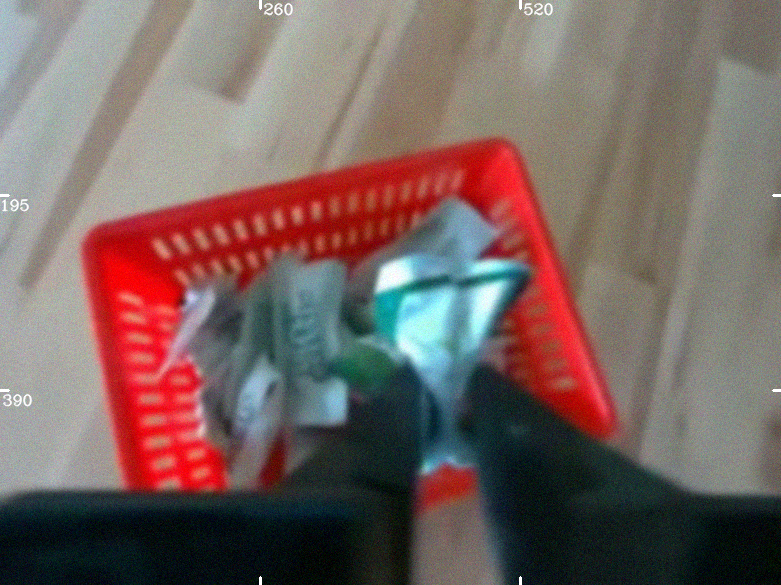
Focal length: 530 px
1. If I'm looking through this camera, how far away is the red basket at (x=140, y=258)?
180 millimetres
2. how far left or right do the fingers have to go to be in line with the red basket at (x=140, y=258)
left by 101 millimetres
